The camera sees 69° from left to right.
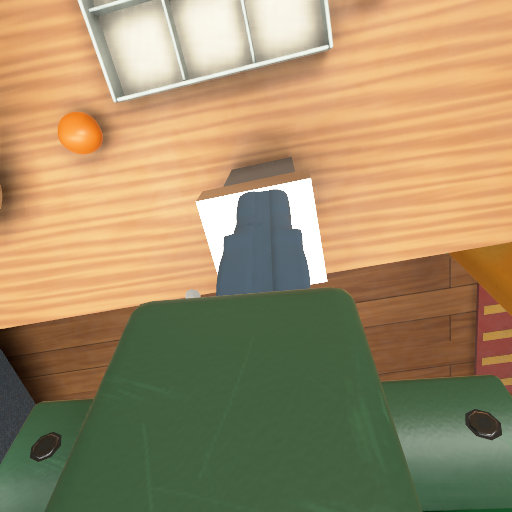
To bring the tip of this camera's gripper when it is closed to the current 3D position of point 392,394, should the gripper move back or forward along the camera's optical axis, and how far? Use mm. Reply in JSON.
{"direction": "back", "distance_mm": 107}

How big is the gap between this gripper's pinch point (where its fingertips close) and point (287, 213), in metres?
0.03

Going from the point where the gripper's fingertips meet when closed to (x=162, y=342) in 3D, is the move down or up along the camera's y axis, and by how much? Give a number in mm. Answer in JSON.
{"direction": "down", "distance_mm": 32}

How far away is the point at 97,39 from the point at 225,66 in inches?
4.84

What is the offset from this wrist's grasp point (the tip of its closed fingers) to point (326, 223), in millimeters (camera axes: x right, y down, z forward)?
(82, -18, 281)

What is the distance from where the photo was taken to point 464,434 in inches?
2.10

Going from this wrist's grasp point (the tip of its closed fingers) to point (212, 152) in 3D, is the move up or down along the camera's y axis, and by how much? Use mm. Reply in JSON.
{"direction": "up", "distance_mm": 95}

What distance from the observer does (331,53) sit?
0.37m

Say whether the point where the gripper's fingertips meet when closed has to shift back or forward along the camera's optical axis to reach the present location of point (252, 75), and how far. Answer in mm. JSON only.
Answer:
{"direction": "forward", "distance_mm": 216}

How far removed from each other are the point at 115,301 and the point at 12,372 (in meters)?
1.31

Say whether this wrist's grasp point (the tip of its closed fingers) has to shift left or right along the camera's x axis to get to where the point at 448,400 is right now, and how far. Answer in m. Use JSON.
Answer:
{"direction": "right", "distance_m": 0.026}

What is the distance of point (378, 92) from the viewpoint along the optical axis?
0.39 meters

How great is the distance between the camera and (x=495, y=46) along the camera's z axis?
363 millimetres

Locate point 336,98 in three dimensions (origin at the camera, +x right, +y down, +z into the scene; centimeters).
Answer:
(8.5, -16.5, 38.9)

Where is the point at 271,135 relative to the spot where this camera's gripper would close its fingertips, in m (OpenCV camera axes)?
(0.013, -0.111, 0.241)

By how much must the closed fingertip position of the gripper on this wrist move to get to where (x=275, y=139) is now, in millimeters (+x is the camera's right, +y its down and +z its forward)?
(18, -107, 242)

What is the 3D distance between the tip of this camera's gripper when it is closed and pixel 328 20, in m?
0.26

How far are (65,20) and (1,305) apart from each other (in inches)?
15.01

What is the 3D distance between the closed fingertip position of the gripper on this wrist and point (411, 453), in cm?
12.7

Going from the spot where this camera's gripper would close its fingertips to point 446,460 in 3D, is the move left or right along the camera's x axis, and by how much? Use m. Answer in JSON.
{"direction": "right", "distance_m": 0.022}
